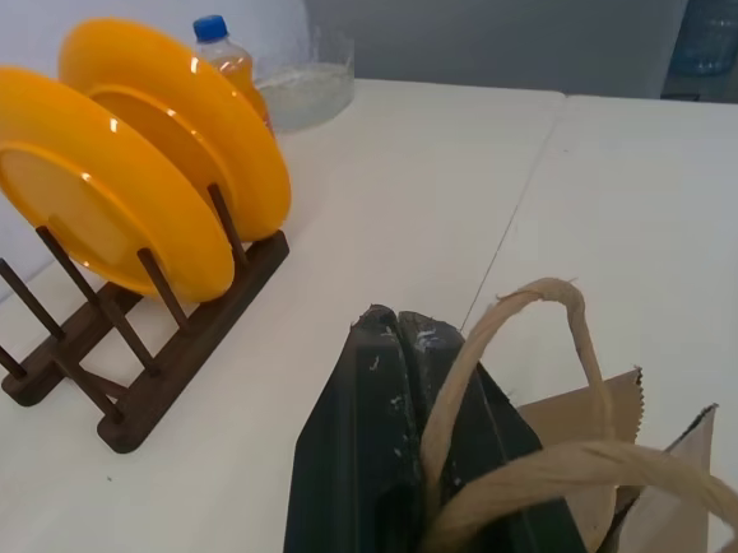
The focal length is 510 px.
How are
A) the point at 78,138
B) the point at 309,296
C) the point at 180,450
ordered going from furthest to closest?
the point at 309,296
the point at 180,450
the point at 78,138

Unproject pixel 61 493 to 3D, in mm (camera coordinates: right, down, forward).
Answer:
(-185, 131, 293)

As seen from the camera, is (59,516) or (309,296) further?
(309,296)

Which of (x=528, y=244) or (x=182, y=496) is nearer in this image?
(x=182, y=496)

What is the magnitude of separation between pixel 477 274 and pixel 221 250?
0.608 feet

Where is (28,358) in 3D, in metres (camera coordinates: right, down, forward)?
(-0.245, 0.060, 0.352)

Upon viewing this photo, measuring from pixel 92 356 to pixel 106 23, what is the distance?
0.755 feet

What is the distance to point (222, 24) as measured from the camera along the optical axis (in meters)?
0.432

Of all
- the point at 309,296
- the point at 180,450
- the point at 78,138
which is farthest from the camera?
the point at 309,296

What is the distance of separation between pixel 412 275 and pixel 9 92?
10.69 inches

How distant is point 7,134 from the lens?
10.33 inches

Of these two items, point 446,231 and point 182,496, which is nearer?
point 182,496

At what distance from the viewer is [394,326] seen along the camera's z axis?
0.084 meters

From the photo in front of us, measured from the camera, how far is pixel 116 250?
322 millimetres

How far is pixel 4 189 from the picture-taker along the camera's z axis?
1.039 feet

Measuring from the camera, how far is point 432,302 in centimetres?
36.3

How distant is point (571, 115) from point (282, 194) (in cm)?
34.2

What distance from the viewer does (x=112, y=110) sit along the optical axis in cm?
31.2

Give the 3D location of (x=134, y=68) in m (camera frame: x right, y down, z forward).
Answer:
(-0.139, -0.124, 0.294)

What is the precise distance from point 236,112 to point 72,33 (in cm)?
11.2

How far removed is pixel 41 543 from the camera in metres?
0.272

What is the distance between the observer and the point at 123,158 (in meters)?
0.253

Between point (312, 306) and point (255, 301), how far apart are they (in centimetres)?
4.8
